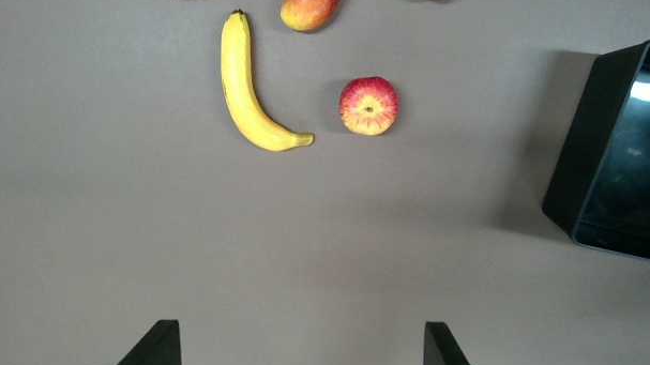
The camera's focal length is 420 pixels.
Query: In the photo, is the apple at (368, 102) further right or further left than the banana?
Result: right
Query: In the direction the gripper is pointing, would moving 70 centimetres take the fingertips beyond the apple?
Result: yes
